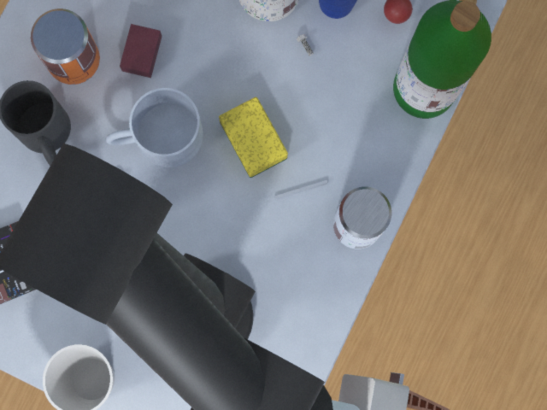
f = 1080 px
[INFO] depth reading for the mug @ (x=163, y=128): 1.5 m
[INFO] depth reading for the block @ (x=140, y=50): 1.5 m
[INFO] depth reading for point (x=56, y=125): 1.4 m
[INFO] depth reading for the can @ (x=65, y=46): 1.4 m
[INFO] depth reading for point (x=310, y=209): 1.5 m
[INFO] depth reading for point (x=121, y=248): 0.8 m
